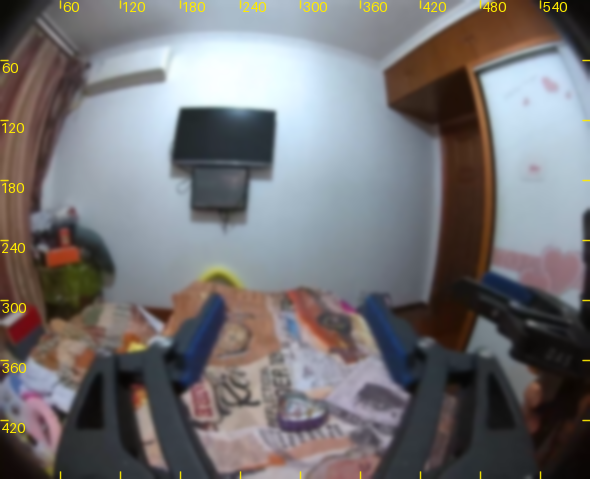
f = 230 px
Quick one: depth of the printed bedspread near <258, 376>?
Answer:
About 0.47 metres
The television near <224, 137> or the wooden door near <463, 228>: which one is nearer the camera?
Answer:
The television
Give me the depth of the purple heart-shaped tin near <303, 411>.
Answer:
About 0.34 metres
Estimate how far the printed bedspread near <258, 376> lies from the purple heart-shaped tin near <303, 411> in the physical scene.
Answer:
About 0.16 metres
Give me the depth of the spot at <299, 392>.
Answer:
About 0.39 metres
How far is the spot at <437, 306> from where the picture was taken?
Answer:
About 1.94 metres
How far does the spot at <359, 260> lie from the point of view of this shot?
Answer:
About 1.88 metres
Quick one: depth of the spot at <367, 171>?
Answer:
About 1.79 metres
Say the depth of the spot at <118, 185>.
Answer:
About 1.30 metres
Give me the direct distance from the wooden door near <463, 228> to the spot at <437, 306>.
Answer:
About 0.84 metres
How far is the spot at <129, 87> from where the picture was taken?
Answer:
About 1.19 metres
